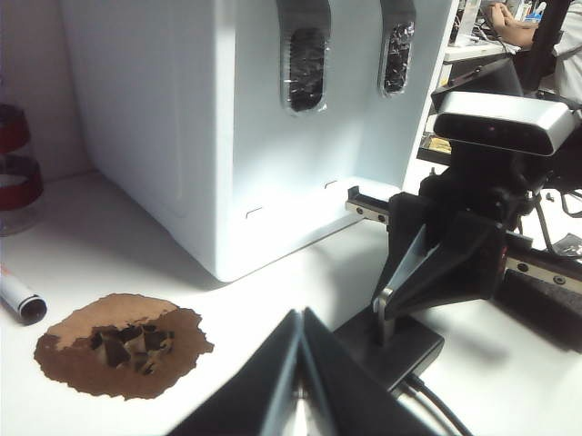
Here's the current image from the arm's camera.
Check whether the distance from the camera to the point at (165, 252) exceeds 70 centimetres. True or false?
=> false
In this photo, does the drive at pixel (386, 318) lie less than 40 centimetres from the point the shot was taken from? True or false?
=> true
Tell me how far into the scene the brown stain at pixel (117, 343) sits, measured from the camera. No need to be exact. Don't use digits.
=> twenty-eight centimetres
